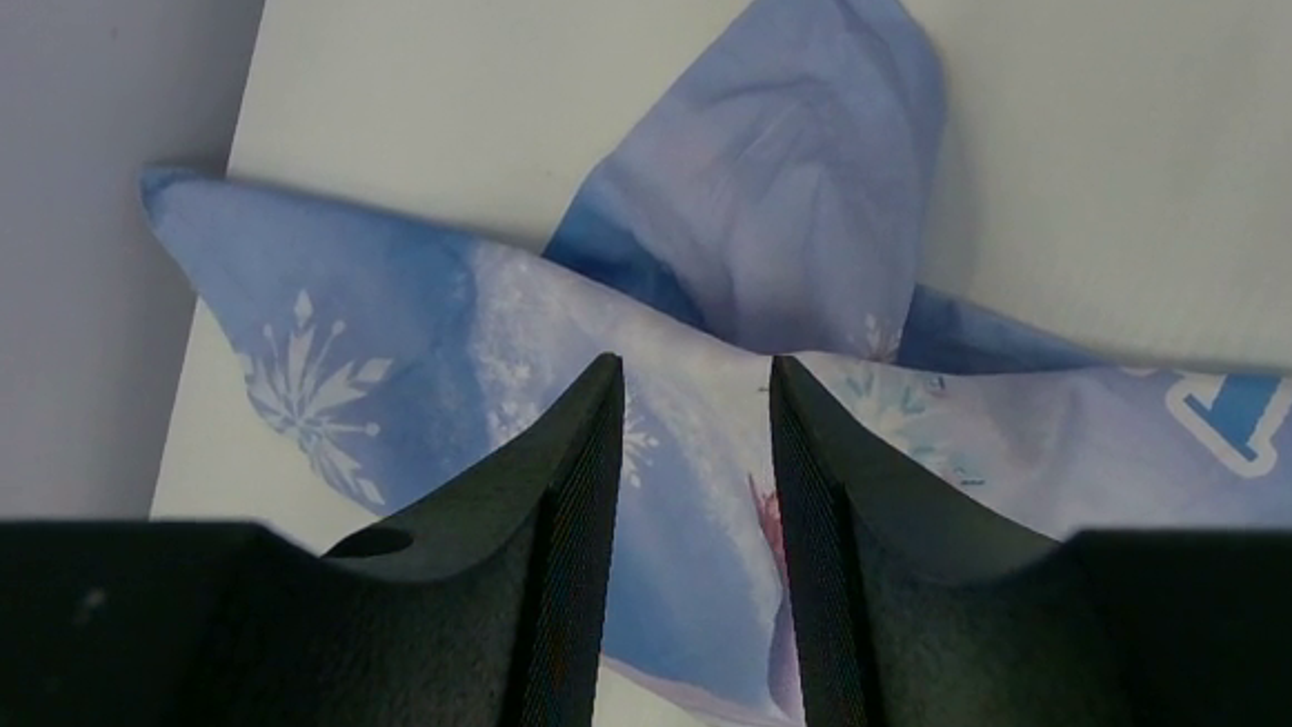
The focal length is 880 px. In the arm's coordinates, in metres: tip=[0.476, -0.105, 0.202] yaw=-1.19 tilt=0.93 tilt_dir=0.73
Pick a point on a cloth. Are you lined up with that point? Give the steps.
Cloth: pixel (403, 343)
Where the gripper would land if it went straight down: (888, 317)
Error right in the image ≈ -0.247 m
Error up in the image ≈ -0.024 m
Image right, in the arm's axes = (cos(yaw), sin(yaw)) = (cos(-1.19), sin(-1.19)) = (0.372, -0.928)
Image up, in the arm's axes = (-sin(yaw), cos(yaw)) = (0.928, 0.372)
Move = error right · image right + error up · image up = -0.247 · (0.372, -0.928) + (-0.024) · (0.928, 0.372) = (-0.114, 0.220) m
New position = tip + move = (0.476, -0.105) + (-0.114, 0.220) = (0.362, 0.115) m
Length of the move = √((-0.114)² + 0.220²) = 0.248 m
Lined up (within 0.02 m)? 0.248 ≥ 0.02, so no
